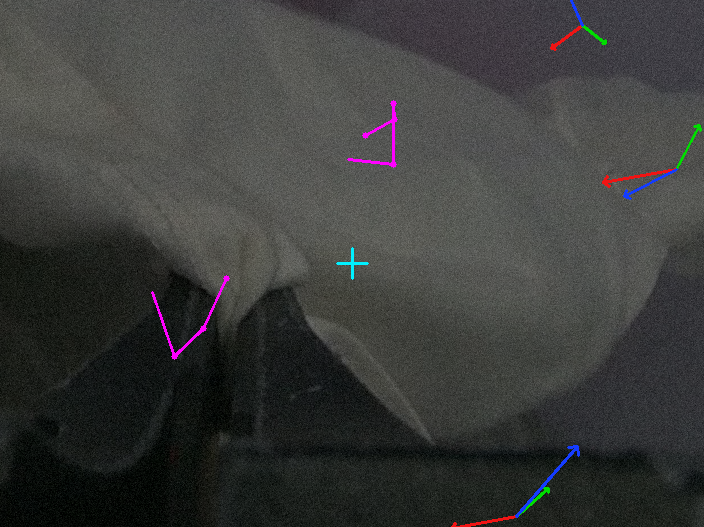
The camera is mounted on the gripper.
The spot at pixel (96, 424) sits 3 inches from the camera.
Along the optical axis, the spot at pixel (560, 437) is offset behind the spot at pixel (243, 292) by 35 inches.
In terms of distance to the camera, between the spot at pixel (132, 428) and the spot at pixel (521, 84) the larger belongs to the spot at pixel (521, 84).
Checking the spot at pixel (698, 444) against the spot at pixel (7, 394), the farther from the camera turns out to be the spot at pixel (698, 444).
